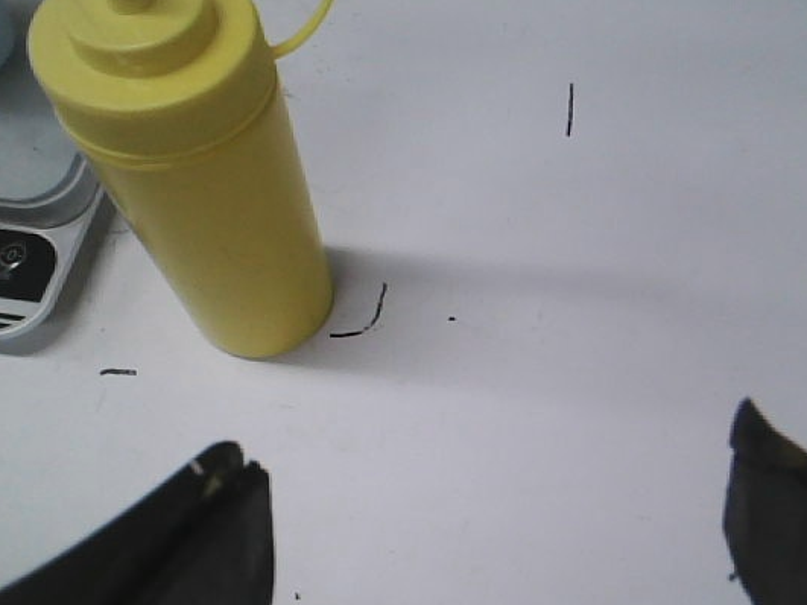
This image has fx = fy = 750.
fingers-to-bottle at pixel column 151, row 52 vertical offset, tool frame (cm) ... 6 up
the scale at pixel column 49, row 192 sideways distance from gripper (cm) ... 19 to the left
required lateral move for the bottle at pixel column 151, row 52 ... left
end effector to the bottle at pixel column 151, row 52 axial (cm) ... 10
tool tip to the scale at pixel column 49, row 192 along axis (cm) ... 23
